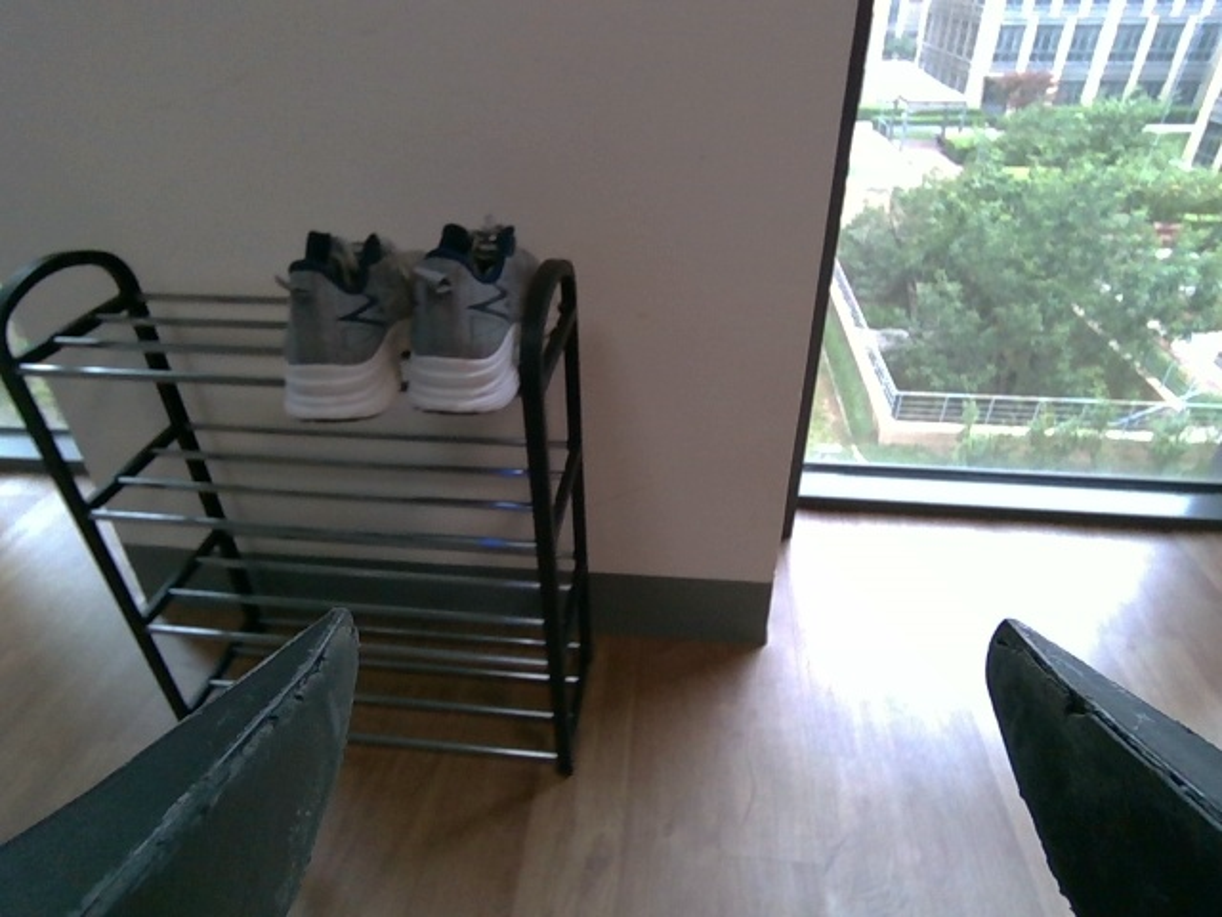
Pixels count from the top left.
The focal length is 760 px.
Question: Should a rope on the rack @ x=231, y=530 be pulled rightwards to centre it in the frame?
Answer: yes

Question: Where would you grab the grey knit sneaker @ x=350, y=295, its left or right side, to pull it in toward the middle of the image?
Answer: right

